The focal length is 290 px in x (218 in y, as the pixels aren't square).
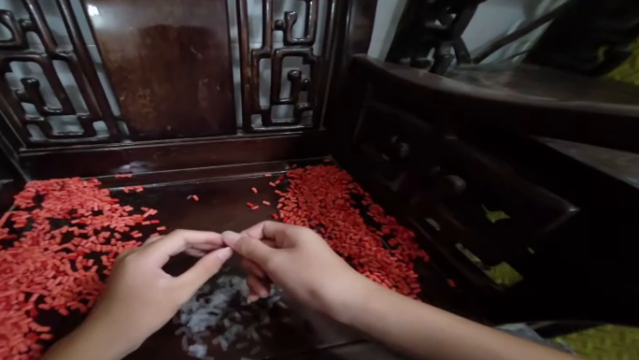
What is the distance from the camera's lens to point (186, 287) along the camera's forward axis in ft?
0.68

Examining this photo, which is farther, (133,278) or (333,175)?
(333,175)

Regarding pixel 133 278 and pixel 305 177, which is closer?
pixel 133 278

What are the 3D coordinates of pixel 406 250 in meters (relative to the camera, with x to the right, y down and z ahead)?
(0.107, 0.121, 0.395)

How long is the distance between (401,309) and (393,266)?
19.2cm

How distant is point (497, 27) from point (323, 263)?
71.3 centimetres

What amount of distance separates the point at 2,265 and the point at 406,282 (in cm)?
47.3

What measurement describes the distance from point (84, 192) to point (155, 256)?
12.74 inches

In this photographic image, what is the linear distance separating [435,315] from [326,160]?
44.8 centimetres

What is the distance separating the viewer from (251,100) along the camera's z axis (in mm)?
473

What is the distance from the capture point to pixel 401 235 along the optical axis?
41.5 centimetres

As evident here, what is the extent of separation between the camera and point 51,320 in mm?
226

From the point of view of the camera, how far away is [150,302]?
187 millimetres

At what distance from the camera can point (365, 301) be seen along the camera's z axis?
188 millimetres

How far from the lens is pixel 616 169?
290 millimetres

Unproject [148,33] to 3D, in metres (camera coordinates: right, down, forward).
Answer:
(-0.222, -0.250, 0.369)

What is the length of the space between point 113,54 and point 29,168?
0.935ft

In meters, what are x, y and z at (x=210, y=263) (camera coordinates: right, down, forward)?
(-0.094, 0.094, 0.229)

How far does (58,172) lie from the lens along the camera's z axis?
1.401 feet

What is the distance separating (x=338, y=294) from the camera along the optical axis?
0.632 ft
